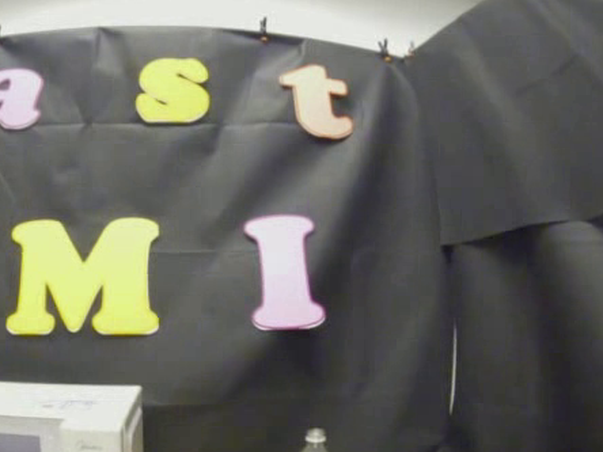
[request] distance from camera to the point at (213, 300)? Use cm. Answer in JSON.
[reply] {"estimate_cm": 97}
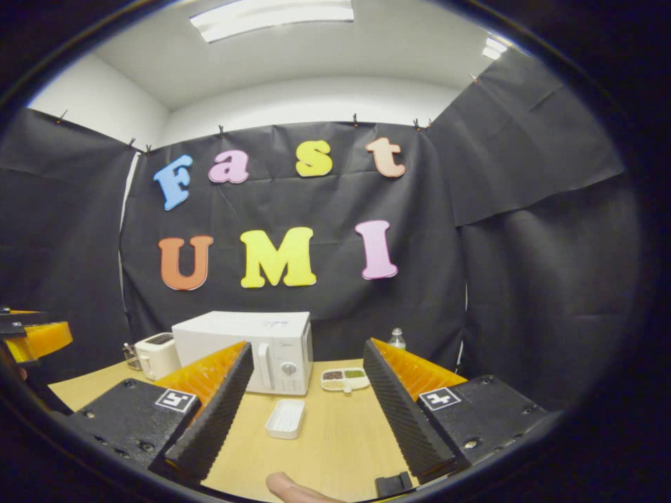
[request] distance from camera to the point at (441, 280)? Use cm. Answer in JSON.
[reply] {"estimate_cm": 102}
